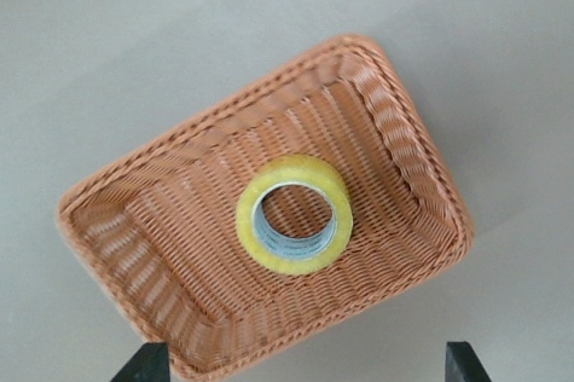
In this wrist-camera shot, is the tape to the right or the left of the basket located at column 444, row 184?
left
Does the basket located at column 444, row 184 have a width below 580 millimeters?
yes
